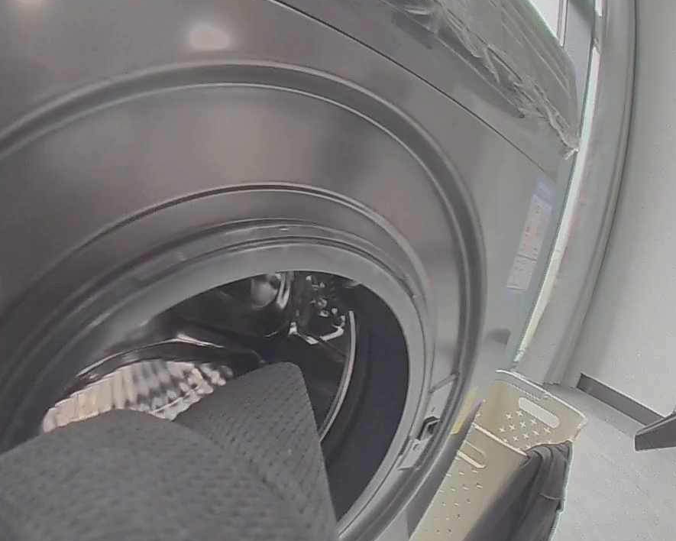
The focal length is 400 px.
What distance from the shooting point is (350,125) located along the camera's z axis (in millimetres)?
197

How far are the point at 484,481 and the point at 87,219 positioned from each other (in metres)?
0.714

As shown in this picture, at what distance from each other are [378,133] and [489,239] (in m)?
0.159

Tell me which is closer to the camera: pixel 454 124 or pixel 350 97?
pixel 350 97

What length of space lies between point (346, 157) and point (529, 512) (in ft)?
2.207

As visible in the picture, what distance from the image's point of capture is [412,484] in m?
0.397

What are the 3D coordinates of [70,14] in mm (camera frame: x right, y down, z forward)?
(-81, -88, 98)

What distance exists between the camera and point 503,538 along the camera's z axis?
1.930ft

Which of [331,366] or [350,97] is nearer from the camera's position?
[350,97]

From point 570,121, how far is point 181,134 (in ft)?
1.272

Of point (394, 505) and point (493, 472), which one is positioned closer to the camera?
point (394, 505)

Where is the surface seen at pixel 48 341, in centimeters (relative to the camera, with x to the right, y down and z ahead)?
(-11.0, 2.7, 12.4)

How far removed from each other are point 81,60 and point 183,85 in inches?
1.55

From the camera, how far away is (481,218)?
307mm

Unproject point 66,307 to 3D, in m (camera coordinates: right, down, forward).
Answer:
(-0.103, 0.013, 0.128)

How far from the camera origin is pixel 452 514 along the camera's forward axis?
2.158 ft

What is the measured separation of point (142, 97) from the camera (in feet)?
0.414

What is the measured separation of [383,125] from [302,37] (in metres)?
0.067

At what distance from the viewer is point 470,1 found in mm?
228

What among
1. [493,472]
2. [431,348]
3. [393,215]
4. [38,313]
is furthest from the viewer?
[493,472]

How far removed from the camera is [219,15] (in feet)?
0.437

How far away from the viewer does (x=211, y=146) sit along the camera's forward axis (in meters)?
0.153

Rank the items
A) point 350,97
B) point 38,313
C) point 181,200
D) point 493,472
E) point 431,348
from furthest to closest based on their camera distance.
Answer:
point 493,472 → point 431,348 → point 350,97 → point 181,200 → point 38,313
